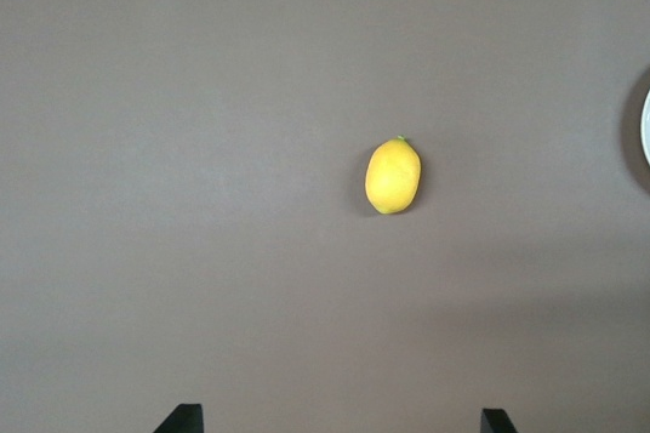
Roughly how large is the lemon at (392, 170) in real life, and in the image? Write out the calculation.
Physical size ≈ 8.4 cm
Edges: (392, 138), (392, 212)
Size in the image = 212 − 138 = 74 px
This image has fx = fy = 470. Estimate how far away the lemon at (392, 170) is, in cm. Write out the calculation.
Distance = focal length × physical size ÷ size in the image = 470 × 8.4 ÷ 74 = 53.4 cm
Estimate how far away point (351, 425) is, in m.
0.625
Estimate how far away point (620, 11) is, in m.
0.563
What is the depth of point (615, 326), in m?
0.605
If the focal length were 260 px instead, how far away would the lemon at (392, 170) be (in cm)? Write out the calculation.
Distance = focal length × physical size ÷ size in the image = 260 × 8.4 ÷ 74 = 29.5 cm
